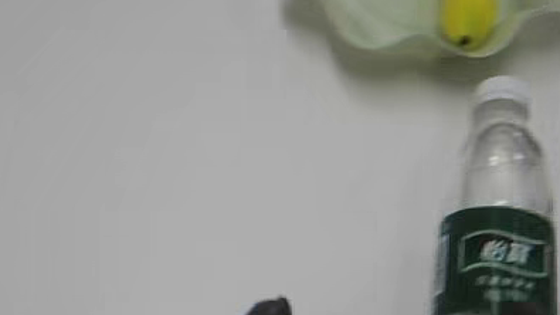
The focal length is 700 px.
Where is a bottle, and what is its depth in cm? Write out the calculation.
Position in the image: (495, 251)
Edge pixels: (440, 233), (553, 243)
Size in the image = sqrt((553 - 440)^2 + (243 - 233)^2) = 113 px
Actual size: about 5.4 cm
Distance from the camera = focal length * actual size / size in the image = 700 * 5.4 / 113 = 33.5 cm
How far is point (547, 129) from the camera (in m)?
0.430
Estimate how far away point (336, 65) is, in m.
0.444
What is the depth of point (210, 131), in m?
0.410
